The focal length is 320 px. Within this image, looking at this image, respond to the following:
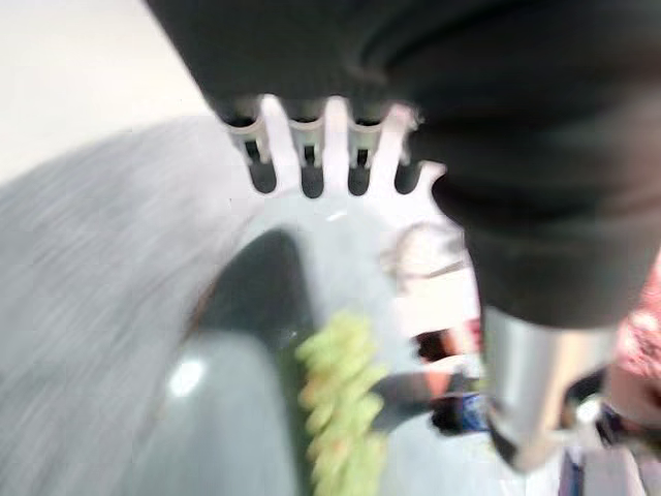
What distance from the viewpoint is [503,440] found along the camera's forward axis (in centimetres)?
13.6

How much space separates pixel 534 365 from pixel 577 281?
0.112 ft

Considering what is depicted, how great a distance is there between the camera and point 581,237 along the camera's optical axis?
5.6cm

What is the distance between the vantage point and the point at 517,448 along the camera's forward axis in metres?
0.13

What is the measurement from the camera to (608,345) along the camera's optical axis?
0.259 ft

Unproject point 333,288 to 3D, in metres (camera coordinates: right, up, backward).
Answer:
(-0.005, -0.030, -0.451)

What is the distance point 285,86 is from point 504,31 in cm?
4.0

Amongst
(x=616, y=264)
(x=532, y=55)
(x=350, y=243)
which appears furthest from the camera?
(x=350, y=243)

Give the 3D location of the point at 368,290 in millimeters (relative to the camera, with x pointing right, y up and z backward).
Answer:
(50, -37, -511)

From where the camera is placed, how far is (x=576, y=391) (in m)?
0.09

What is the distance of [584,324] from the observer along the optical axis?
7.4cm

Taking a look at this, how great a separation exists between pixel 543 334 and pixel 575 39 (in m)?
0.07

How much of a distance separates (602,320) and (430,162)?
0.171ft

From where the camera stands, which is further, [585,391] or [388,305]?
[388,305]

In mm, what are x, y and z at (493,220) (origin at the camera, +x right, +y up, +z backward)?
(30, 9, -62)

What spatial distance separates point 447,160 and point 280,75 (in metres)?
0.04

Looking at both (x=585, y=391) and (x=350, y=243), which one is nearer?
(x=585, y=391)

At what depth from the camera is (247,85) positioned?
0.217 feet

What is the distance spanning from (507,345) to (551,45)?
2.93 inches

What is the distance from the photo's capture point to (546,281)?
0.07 metres

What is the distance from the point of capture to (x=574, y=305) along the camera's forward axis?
0.07 metres

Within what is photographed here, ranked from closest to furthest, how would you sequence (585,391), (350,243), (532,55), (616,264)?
(532,55) < (616,264) < (585,391) < (350,243)

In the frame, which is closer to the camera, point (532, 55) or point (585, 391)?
point (532, 55)
